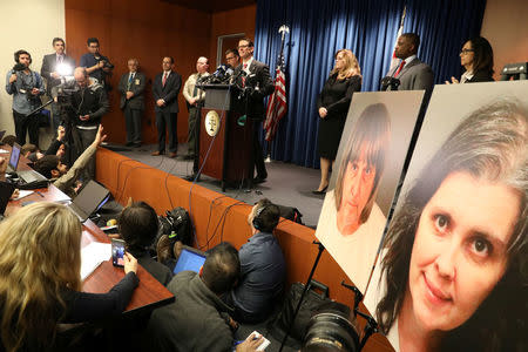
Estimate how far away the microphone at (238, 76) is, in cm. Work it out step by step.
Opposite edges: (231, 76), (247, 76)
Physical span parallel to the image plane ≈ 15.4 cm
Span in the image = 247 - 231 = 16 px
Focal length ≈ 330 px
Distance from the camera = focal length · physical span / span in the image = 330 · 15.4 / 16 = 317.6 cm
